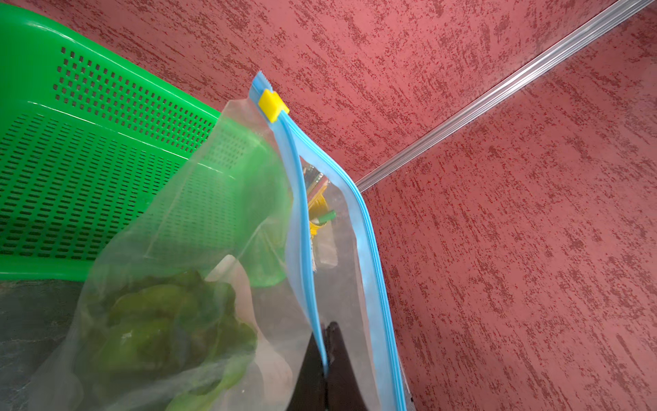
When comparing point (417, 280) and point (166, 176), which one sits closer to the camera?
point (166, 176)

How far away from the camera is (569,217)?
1.779 ft

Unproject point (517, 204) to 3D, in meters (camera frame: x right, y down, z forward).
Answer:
(0.506, 0.003, 0.610)

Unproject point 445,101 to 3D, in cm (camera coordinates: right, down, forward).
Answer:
(35.1, -28.2, 67.8)

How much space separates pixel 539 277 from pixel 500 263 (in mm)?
79

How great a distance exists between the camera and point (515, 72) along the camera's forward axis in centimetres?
64.7

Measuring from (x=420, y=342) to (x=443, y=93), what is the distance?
0.679 meters

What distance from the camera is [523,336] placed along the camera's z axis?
0.548 m

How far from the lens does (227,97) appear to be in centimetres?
51.7

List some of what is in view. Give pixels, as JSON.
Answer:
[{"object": "yellow slider", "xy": [272, 106]}]

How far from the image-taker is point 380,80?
565 millimetres

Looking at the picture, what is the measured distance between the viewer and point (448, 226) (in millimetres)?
705

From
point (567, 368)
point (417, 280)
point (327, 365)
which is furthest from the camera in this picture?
point (417, 280)

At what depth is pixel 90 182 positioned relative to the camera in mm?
291

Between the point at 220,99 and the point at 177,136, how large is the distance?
0.595ft

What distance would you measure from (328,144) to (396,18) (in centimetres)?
33.4

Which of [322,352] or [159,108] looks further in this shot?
[159,108]

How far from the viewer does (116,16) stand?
36.7 cm
